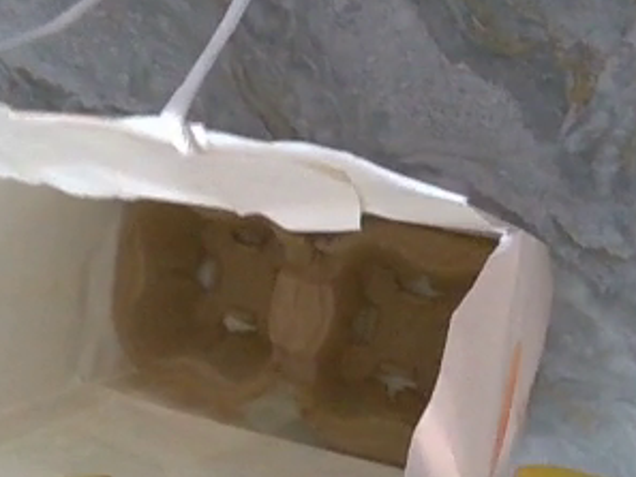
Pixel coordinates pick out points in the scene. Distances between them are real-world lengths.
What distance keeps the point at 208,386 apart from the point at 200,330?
4.3cm

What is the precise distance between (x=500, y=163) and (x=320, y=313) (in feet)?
0.394

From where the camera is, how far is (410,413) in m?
0.397

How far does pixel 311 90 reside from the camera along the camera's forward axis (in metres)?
0.444

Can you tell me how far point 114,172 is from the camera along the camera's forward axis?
223mm

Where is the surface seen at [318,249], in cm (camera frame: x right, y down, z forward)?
(0.0, 0.5, 38.6)

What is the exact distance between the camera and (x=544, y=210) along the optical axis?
41.1 centimetres

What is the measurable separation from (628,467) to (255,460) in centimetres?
17.7

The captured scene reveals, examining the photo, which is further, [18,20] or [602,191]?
[18,20]

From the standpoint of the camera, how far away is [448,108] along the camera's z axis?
1.392 feet

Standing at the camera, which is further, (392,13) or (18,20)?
(18,20)

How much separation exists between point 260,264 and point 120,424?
0.111 m

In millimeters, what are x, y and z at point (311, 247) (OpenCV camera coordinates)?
(-3, 4, 387)

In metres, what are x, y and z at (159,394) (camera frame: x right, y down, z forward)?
(-0.079, 0.077, 0.419)

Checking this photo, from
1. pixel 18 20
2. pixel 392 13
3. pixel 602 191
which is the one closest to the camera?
pixel 602 191

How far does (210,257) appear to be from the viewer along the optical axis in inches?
17.89

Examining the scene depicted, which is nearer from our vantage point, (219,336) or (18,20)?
(219,336)

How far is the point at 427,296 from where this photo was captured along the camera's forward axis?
42.1 cm

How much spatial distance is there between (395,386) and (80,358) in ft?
0.507

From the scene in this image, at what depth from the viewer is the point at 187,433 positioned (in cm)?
38.9

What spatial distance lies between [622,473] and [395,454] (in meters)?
0.112

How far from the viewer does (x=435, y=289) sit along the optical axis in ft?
1.376

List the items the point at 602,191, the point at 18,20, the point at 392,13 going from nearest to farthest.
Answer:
the point at 602,191, the point at 392,13, the point at 18,20
